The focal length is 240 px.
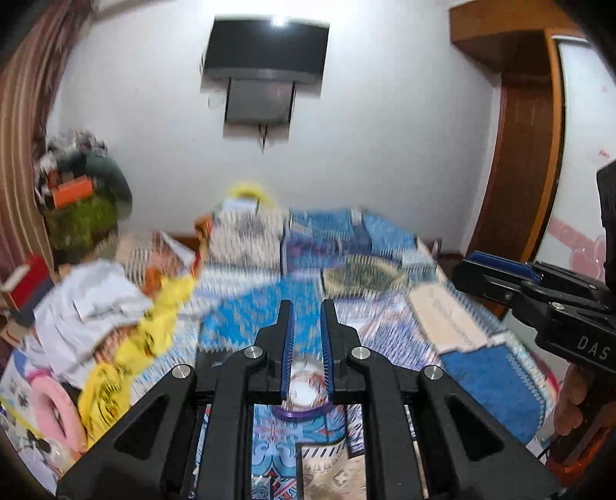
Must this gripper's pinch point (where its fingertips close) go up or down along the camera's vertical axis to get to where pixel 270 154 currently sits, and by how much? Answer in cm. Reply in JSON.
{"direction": "up", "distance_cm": 62.9}

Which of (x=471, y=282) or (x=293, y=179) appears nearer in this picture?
(x=471, y=282)

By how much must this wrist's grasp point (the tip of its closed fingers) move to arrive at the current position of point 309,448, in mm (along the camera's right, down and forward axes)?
(0, 200, 73)

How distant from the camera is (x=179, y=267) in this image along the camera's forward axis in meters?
0.890

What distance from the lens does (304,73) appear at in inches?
45.02

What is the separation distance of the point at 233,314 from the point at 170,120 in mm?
1422

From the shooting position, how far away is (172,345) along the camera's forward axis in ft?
1.017

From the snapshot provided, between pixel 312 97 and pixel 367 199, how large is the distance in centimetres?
82.6

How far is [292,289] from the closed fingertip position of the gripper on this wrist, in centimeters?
40.6

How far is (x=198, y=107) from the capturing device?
1.168m

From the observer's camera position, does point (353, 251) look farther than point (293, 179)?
No

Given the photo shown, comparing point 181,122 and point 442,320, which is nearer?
point 442,320

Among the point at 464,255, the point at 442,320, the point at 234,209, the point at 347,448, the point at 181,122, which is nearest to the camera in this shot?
the point at 347,448

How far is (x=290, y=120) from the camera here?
52.39 inches

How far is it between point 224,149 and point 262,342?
59.06 inches

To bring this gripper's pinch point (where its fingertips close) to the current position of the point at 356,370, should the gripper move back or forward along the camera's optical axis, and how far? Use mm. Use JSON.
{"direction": "back", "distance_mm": 55}

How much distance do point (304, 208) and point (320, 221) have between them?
0.715 metres

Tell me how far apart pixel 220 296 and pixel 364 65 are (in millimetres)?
1619

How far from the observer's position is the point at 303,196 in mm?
1585

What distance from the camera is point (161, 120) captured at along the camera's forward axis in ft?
3.732

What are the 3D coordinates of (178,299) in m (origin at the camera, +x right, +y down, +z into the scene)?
(-0.313, 0.124, 0.498)

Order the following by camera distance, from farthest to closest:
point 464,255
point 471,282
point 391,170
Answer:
point 464,255
point 391,170
point 471,282

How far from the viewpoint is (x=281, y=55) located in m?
1.061

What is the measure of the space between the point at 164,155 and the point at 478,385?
175.5cm

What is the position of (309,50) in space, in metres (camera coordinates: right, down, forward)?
(0.000, -1.202, 1.073)

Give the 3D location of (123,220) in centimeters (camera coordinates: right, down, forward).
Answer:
(-137.7, -20.7, 135.3)

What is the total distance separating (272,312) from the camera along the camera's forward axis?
420 mm
